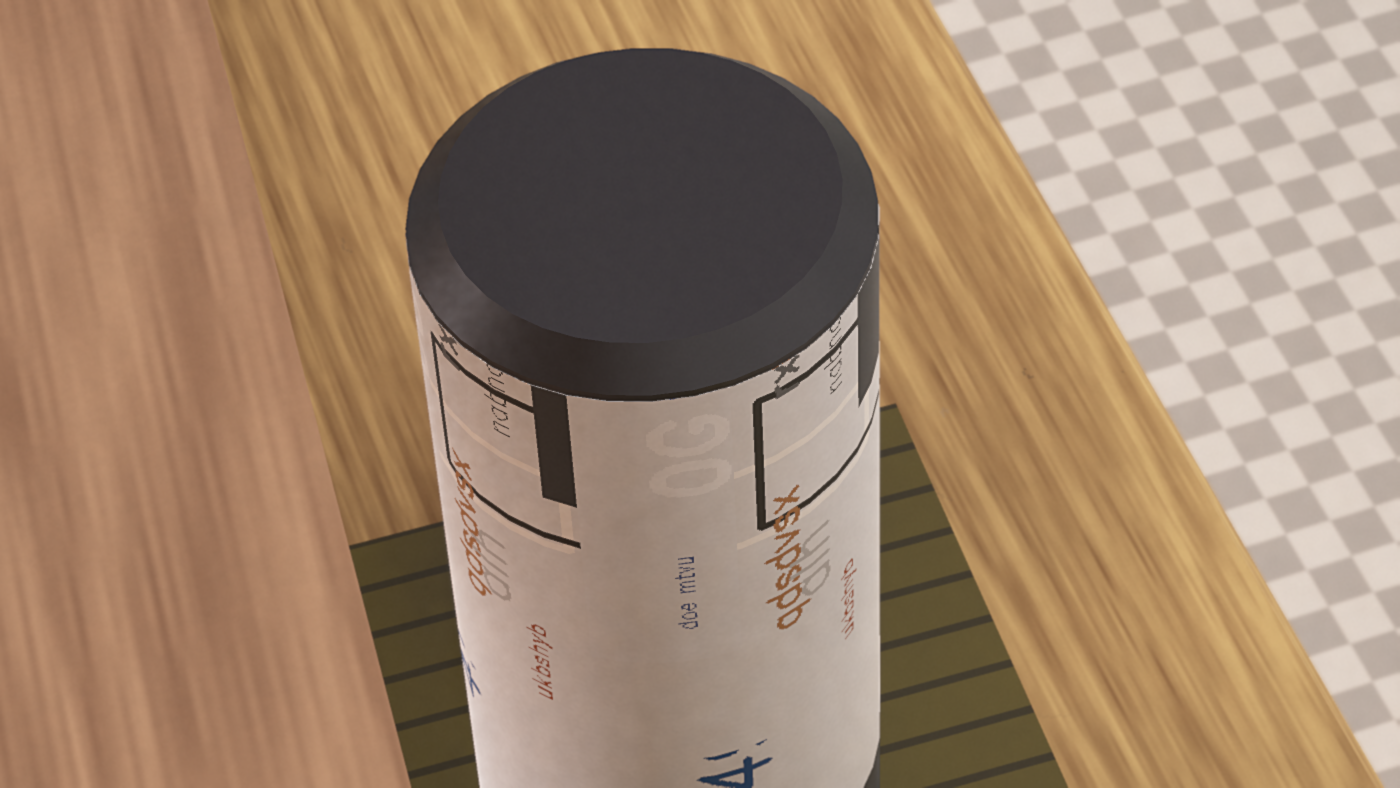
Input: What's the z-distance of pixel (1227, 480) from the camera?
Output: Measured from the camera, pixel (1227, 480) is 59.5 inches away.
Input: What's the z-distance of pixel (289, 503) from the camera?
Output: Measured from the camera, pixel (289, 503) is 10.5 inches away.
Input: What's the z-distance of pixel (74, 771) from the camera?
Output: Measured from the camera, pixel (74, 771) is 10.0 inches away.
